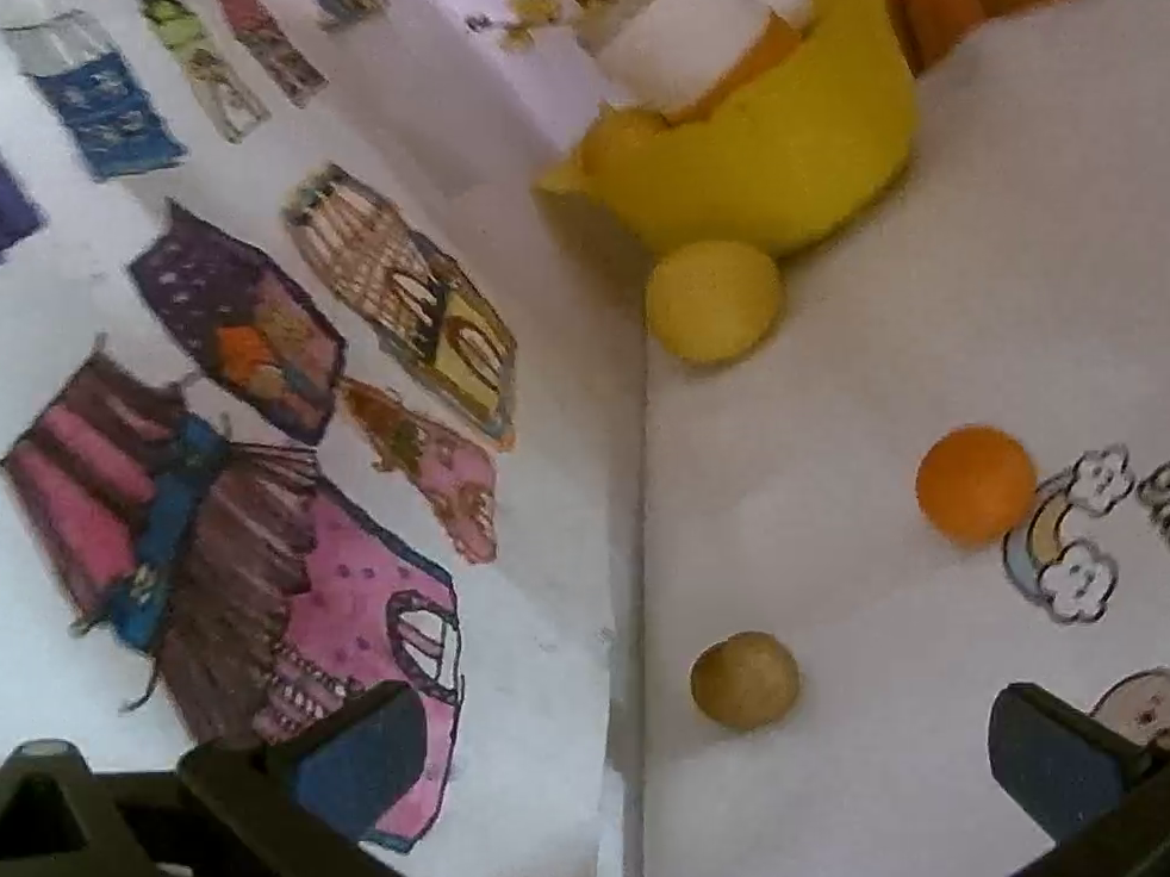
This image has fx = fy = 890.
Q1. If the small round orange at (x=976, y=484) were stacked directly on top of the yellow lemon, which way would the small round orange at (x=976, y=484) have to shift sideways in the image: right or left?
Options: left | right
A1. left

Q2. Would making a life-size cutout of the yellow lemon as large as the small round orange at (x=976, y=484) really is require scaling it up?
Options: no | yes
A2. no

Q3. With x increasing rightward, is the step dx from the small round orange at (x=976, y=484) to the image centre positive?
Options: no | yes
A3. no

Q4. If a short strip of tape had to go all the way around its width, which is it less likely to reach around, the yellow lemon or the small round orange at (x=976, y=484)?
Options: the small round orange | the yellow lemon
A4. the yellow lemon

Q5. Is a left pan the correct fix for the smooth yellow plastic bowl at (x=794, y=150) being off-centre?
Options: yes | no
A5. no

